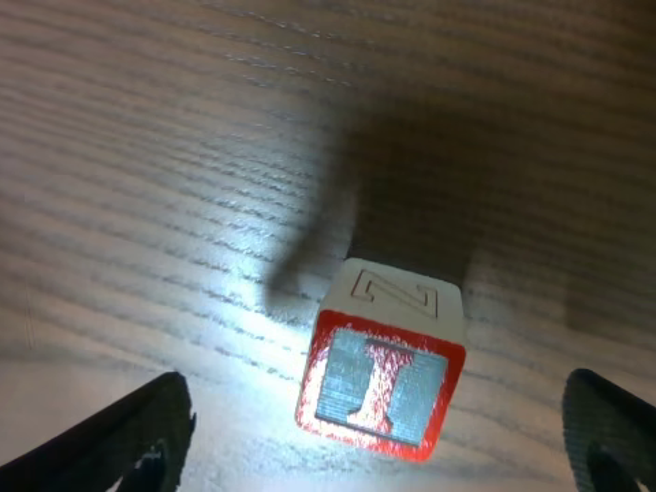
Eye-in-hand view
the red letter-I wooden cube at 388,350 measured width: 1.2in
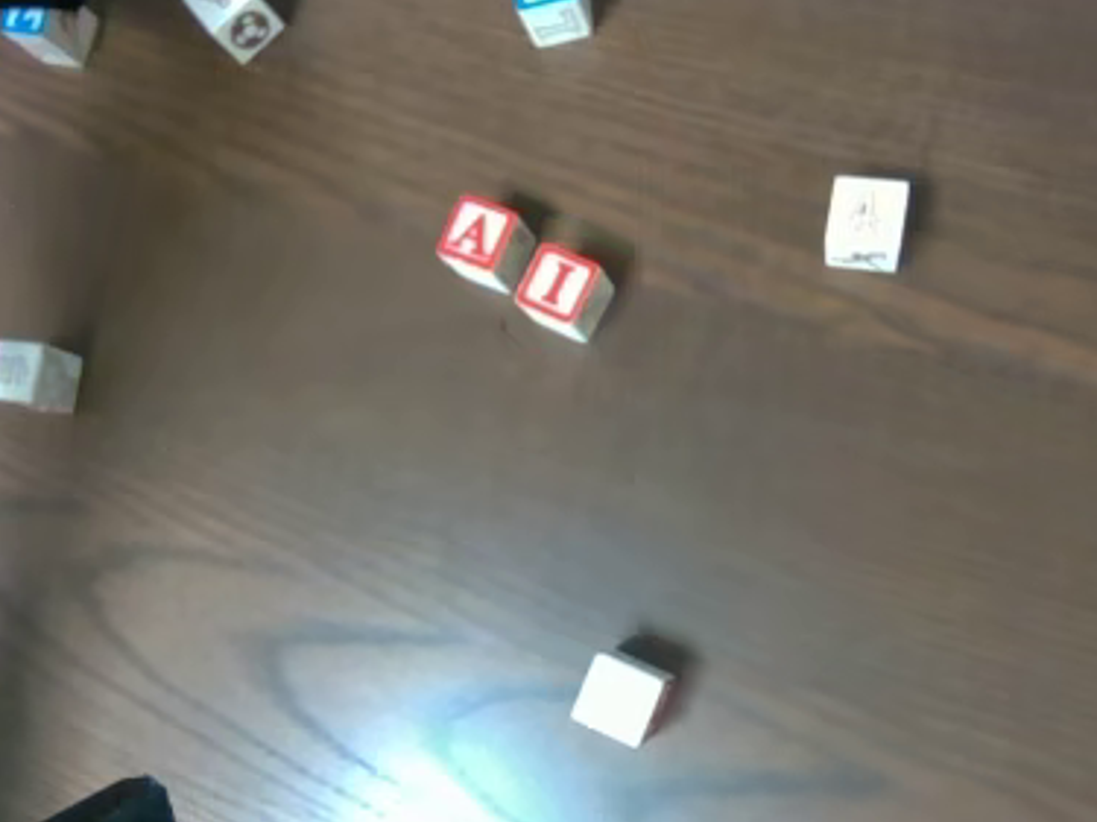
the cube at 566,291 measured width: 1.5in
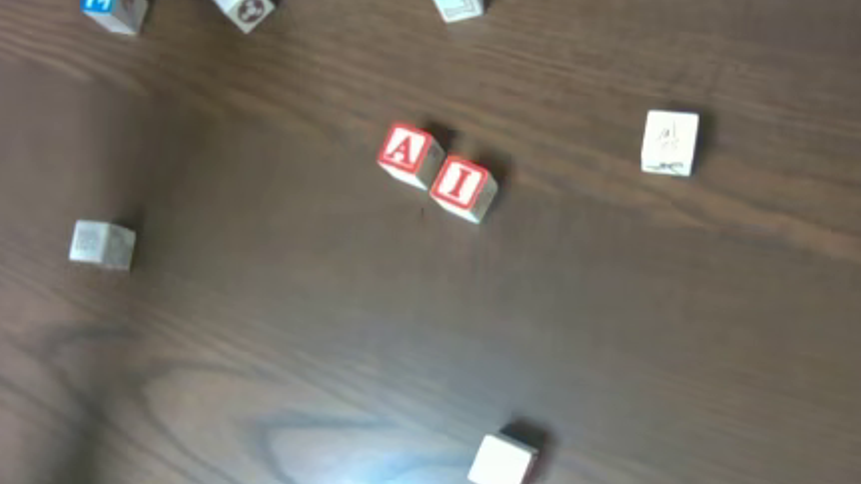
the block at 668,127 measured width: 1.2in
